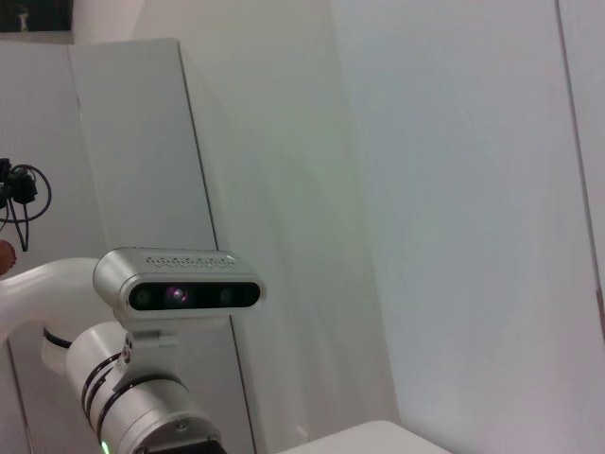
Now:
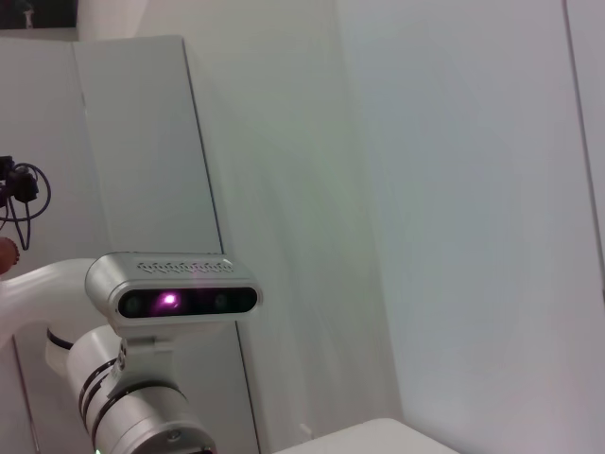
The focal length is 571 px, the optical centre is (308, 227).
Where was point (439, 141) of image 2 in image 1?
[434, 144]
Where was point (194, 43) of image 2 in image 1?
[190, 46]
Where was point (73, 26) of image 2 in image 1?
[68, 28]
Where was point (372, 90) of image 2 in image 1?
[368, 93]
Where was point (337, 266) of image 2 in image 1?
[334, 268]
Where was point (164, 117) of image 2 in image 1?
[159, 120]
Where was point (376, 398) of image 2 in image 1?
[372, 400]
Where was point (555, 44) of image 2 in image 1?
[549, 49]
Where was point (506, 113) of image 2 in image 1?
[501, 116]
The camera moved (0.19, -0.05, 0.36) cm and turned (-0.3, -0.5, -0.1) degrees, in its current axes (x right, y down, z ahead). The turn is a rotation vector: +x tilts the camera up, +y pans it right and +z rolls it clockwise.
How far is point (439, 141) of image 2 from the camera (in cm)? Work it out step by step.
Same point in image 1: (434, 144)
Lens distortion: small
With the camera's turn undone = (434, 144) rotated by (0.3, 0.5, 0.1) degrees = (439, 141)
Disparity in x = 439 - 439 = 0 px, too small to triangulate
Estimated depth ≈ 71.3 cm
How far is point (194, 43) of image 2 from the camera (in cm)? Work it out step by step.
Same point in image 1: (190, 46)
Lens distortion: small
With the camera's turn undone = (190, 46) rotated by (0.3, 0.5, 0.1) degrees = (195, 43)
Disparity in x = 195 - 194 = 1 px, too small to triangulate
Estimated depth ≈ 175.7 cm
